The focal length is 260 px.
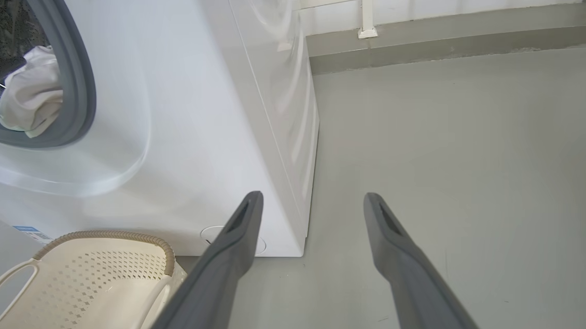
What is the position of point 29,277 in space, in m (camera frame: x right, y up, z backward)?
(-0.409, -0.176, -0.387)

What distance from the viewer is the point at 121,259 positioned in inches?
17.15

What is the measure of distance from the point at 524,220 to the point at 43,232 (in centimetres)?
83.3

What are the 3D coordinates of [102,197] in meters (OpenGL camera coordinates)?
(-0.261, -0.045, -0.350)

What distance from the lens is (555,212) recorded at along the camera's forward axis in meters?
0.36

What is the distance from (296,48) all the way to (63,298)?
0.58 m

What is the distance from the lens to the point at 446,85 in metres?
0.66

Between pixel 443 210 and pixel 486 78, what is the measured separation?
476mm

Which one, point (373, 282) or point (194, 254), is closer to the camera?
point (373, 282)

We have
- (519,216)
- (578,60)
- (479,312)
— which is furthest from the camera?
(578,60)

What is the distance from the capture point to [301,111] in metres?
0.44

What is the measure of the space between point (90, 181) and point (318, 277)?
1.162 feet

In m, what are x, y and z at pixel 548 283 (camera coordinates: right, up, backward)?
(0.336, -0.157, -0.301)

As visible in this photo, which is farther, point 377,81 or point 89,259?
point 377,81

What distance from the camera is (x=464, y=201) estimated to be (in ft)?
1.37

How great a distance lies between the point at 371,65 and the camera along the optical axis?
788 mm

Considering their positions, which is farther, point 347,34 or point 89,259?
point 347,34

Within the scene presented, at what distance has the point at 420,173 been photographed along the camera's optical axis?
1.583ft

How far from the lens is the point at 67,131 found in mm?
292

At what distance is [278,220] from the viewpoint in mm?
332

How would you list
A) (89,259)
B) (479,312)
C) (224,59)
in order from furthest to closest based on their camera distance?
(89,259)
(479,312)
(224,59)

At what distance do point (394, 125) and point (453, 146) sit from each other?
0.463 ft

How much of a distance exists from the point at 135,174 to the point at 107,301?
12.61 inches
